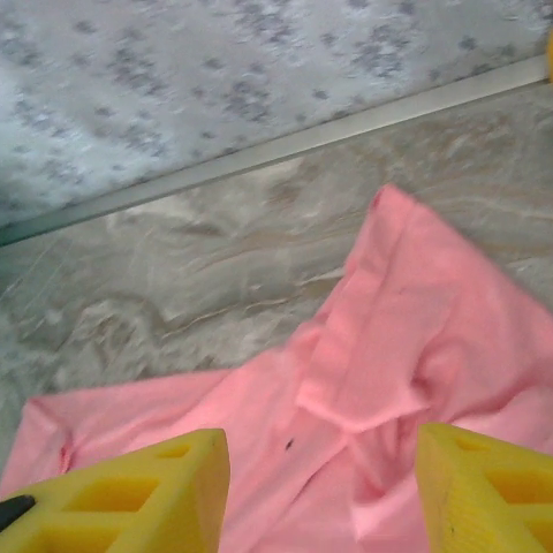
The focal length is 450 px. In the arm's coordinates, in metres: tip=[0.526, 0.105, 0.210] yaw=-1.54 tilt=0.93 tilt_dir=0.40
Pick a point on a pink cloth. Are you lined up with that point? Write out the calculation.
Pink cloth: pixel (424, 334)
Going straight down, the gripper lands at: (471, 457)
Gap right in the picture ≈ -0.016 m
Gap up in the picture ≈ 0.070 m
Picture right, in the arm's axes = (cos(yaw), sin(yaw)) = (cos(-1.54), sin(-1.54)) = (0.031, -1.000)
Picture up, in the arm's axes = (-sin(yaw), cos(yaw)) = (1.000, 0.031)
Move = gap right × picture right + gap up × picture up = -0.016 × (0.031, -1.000) + 0.070 × (1.000, 0.031) = (0.070, 0.018) m
Goal = tip + move = (0.526, 0.105) + (0.070, 0.018) = (0.596, 0.123) m
Length of the move = √(0.070² + 0.018²) = 0.072 m
Lined up (within 0.02 m)? 0.072 ≥ 0.02, so no
